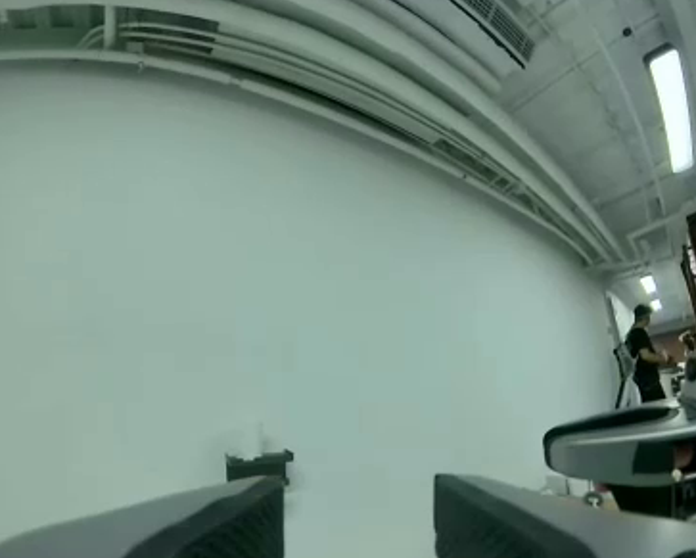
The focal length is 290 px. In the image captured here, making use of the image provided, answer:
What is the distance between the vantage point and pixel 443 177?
5.588 feet

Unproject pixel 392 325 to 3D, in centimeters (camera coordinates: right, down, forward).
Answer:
(16.6, 17.0, 106.7)

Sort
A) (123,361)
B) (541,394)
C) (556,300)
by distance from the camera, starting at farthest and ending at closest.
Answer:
(556,300) > (541,394) > (123,361)

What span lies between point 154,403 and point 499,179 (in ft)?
7.07

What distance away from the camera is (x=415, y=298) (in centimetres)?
118.8

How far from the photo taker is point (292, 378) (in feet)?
2.63

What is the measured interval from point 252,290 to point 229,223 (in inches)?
9.18

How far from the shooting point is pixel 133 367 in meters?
0.60

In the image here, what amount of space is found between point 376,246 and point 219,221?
59.9 centimetres

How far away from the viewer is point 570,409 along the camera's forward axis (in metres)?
1.66

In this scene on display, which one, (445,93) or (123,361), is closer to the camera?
(123,361)

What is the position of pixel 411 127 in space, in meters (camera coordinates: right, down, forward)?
(0.320, -0.804, 1.468)

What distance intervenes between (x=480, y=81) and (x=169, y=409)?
5.524 feet

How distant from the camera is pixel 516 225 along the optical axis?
81.57 inches

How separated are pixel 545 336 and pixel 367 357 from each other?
60.04 inches

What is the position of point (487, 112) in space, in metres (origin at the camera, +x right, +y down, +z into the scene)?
(0.644, -0.819, 1.252)

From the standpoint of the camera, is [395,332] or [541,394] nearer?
[395,332]

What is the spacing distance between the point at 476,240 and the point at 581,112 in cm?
116.5

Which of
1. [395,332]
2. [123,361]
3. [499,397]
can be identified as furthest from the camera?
[499,397]

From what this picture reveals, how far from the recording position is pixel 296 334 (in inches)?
34.05

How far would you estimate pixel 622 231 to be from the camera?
97.41 inches

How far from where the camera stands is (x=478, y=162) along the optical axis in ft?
5.55

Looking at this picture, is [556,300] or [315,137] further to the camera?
[556,300]
